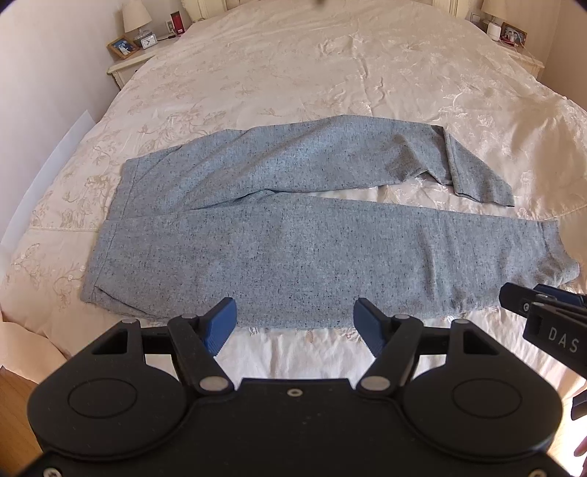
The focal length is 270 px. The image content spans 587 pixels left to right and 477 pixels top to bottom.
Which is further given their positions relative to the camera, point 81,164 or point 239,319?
point 81,164

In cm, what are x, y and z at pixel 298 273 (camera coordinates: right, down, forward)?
(-0.8, 4.1, 36.9)

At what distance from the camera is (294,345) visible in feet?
1.057

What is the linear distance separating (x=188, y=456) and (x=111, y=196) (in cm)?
60.3

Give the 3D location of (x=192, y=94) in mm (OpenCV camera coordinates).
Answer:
(-329, -439, 670)

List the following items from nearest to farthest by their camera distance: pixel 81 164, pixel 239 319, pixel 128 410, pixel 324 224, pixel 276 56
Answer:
pixel 128 410, pixel 239 319, pixel 324 224, pixel 81 164, pixel 276 56

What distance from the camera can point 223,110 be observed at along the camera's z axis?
0.596 metres

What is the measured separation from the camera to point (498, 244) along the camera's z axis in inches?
14.80

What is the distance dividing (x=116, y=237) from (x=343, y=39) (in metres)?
1.024

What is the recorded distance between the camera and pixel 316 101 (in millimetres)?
593

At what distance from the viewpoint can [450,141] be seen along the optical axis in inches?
19.06

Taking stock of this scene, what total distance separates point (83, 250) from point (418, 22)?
63.33 inches

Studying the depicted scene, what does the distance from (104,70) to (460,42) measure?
2.361m

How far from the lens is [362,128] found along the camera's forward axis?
0.508m

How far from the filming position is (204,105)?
620mm

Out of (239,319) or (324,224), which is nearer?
(239,319)

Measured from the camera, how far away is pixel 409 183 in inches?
17.61

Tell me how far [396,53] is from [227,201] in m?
0.836

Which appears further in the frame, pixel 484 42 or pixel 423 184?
pixel 484 42

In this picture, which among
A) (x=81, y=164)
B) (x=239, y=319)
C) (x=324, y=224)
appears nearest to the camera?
(x=239, y=319)

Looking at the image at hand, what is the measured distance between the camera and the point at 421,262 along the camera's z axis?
0.370m

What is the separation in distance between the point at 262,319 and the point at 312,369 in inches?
3.53

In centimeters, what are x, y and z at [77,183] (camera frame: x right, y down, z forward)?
(-59.6, -15.7, 51.6)
